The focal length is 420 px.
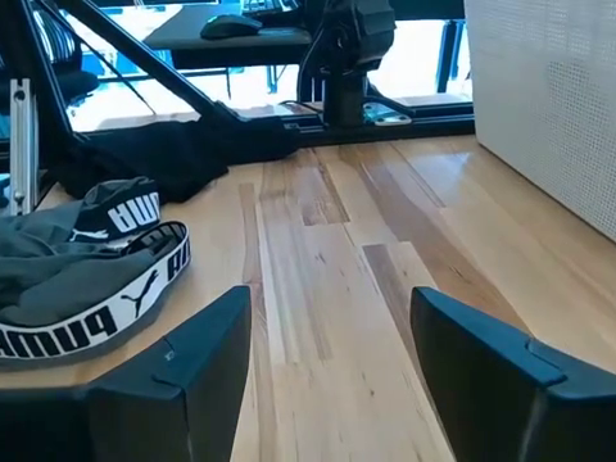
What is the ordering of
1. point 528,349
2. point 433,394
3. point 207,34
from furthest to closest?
1. point 207,34
2. point 433,394
3. point 528,349

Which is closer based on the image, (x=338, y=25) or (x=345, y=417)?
(x=345, y=417)

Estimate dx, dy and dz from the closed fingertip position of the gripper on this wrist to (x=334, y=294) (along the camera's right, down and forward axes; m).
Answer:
(0.012, 0.030, 0.213)

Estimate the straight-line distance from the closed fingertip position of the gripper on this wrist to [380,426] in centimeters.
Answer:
15.4

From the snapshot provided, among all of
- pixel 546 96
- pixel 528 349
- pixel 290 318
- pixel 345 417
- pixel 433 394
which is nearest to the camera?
pixel 528 349

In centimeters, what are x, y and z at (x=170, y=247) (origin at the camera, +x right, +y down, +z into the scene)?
(-10.7, 1.2, 31.9)

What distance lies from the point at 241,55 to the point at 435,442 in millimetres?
835

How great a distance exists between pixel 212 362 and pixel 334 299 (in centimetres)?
25.3

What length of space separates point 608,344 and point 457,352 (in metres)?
0.26

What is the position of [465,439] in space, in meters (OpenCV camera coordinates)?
(0.030, 0.040, 0.080)

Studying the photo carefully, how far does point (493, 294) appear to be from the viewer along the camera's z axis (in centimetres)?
31.6

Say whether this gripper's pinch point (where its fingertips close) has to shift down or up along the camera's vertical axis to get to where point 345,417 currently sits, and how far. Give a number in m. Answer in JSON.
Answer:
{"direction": "down", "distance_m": 0.087}

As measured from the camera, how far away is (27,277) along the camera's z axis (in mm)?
252

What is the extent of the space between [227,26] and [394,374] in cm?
83.1

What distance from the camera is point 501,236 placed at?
376 mm

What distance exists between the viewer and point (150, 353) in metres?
0.07

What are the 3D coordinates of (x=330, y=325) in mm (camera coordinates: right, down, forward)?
(16, 67, 295)

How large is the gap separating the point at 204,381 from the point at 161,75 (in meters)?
0.48

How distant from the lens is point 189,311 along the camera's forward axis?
31.1 centimetres

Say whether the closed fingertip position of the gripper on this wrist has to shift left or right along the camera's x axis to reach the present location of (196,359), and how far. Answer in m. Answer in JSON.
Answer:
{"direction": "left", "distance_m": 0.026}

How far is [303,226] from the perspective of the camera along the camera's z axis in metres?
0.40

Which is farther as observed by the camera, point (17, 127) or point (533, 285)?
point (17, 127)

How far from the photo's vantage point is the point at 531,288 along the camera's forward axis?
1.051ft

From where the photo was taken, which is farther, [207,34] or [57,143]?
[207,34]

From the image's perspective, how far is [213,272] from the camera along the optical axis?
34.9cm

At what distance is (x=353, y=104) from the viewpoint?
53.8cm

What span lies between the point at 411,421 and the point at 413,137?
0.42 metres
